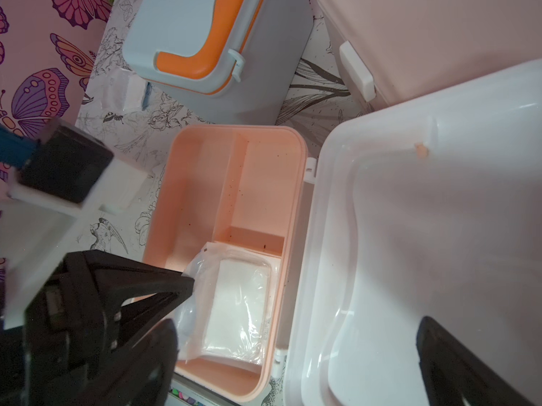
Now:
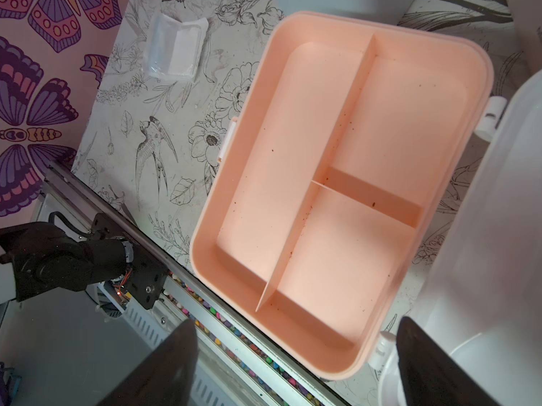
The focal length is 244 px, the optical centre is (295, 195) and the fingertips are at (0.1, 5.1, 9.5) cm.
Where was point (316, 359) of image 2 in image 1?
[233, 389]
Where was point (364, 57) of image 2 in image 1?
[235, 147]
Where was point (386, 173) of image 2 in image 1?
[265, 220]
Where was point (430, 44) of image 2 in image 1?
[271, 132]
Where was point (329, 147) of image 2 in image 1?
[222, 213]
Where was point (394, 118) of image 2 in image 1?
[265, 181]
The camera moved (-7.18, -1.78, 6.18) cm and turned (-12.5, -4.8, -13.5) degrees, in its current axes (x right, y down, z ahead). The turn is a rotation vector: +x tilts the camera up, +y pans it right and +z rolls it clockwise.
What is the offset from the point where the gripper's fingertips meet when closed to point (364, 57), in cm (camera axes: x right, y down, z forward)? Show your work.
Match in image 1: (235, 147)
Lens distortion: small
With the camera's turn undone = (235, 147) rotated by (12.5, 4.8, 13.5) degrees = (273, 78)
Disparity in x = 273 - 364 = -91 px
Pixels from centre = 273 - 295 = -22 px
Depth = (focal length * move right - pixels from centre * move ahead) / disparity = (244 * (-7.18) - (-22) * 6.18) / (-91) = (-1751.92 - (-135.96)) / (-91) = -1615.96 / (-91) = 17.8 cm
Right of the camera: about 5.0 cm
Down from the camera: about -9.4 cm
From the fingertips = (right, down, depth) - fingertips = (5.0, -9.4, 17.8) - (0.1, 5.1, 9.5) = (4.9, -14.5, 8.3) cm
Would the fingertips close on that exact spot? no
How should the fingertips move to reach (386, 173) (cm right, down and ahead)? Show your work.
Match in image 1: (265, 220)
Lens distortion: small
With the camera's turn undone = (265, 220) rotated by (12.5, 4.8, 13.5) degrees = (287, 162)
Disparity in x = 287 - 386 = -99 px
Pixels from centre = 287 - 295 = -8 px
Depth = (focal length * move right - pixels from centre * move ahead) / disparity = (244 * (-7.18) - (-8) * 6.18) / (-99) = (-1751.92 - (-49.44)) / (-99) = -1702.48 / (-99) = 17.2 cm
Right of the camera: about 6.4 cm
Down from the camera: about -1.4 cm
From the fingertips = (right, down, depth) - fingertips = (6.4, -1.4, 17.2) - (0.1, 5.1, 9.5) = (6.3, -6.5, 7.7) cm
Would the fingertips close on that exact spot? no
